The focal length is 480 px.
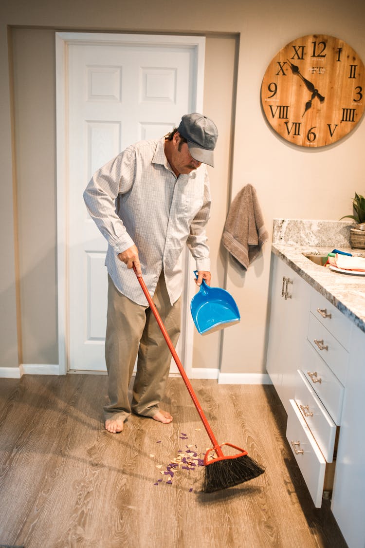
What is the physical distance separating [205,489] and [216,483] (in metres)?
0.05

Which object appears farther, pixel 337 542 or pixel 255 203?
pixel 255 203

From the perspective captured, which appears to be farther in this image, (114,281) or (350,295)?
(114,281)

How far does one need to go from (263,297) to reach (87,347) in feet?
3.69

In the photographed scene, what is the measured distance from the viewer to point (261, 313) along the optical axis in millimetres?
2848

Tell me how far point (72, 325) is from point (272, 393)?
127 cm

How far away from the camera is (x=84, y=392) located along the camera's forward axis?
2.74 metres

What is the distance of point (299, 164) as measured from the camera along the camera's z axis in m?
2.67

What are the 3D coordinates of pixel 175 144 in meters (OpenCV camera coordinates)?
(-0.03, -0.53, 1.99)

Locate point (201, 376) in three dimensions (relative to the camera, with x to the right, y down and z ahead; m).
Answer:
(0.12, 0.64, 2.97)

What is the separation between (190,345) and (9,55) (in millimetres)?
1906

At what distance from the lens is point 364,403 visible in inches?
54.1

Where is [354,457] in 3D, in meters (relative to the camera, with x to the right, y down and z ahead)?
(0.51, 0.55, 1.44)

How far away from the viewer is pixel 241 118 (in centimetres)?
261

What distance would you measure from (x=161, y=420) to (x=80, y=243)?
113 cm

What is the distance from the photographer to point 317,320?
1.89m

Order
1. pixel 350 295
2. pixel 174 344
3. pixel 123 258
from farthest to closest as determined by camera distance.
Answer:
pixel 174 344 > pixel 123 258 > pixel 350 295

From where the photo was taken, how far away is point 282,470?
206 cm

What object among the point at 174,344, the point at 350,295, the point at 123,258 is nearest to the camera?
the point at 350,295

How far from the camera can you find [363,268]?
207 centimetres

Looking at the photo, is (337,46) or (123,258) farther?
(337,46)

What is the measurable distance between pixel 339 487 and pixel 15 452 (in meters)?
1.37

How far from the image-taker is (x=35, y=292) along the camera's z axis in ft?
9.44
